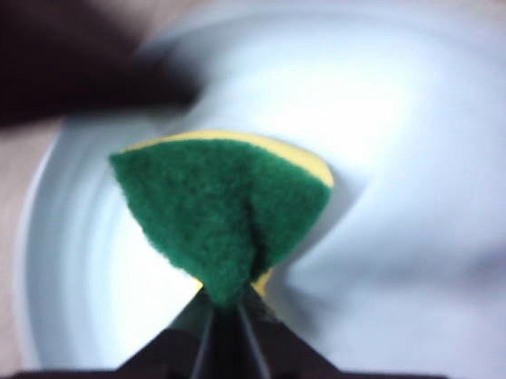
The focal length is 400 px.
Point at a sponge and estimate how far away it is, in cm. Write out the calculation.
Pixel: (225, 202)
Edge pixels: (171, 137), (288, 253)
Size in the image = sqrt((288 - 171)^2 + (253 - 137)^2) = 165 px
Physical size: about 5.8 cm
Distance = focal length * physical size / size in the image = 400 * 5.8 / 165 = 14.1 cm
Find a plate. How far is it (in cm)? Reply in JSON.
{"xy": [393, 287], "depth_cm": 19.1}
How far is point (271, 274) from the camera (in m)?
0.203
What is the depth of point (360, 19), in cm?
19.0
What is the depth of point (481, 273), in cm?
18.0
